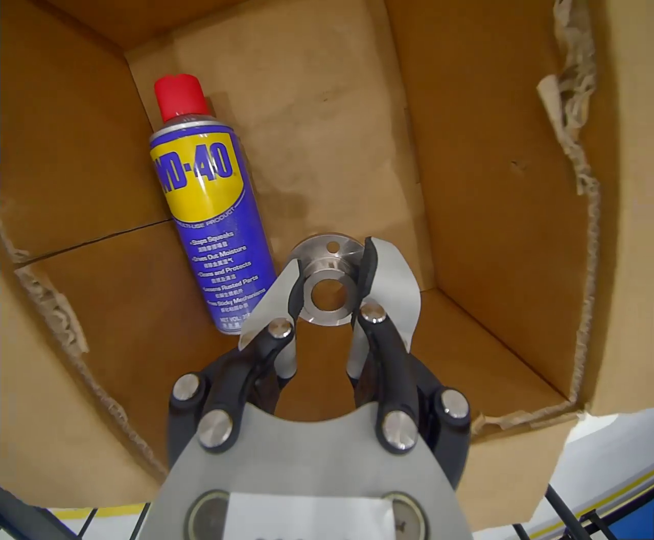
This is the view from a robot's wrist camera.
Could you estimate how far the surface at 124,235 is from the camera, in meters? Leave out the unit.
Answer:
0.147
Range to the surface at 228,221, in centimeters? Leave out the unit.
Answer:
17.4
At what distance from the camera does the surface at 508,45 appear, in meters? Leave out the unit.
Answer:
0.093
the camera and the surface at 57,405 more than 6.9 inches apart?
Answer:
nope
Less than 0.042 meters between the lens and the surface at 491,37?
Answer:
nope
